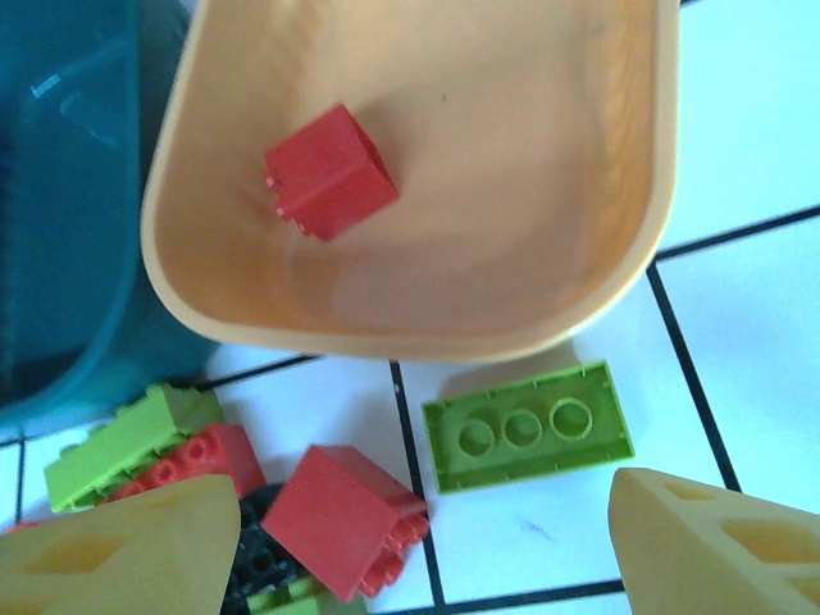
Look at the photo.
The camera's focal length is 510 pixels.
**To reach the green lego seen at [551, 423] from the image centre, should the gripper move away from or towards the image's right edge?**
towards

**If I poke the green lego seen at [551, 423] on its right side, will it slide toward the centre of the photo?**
yes

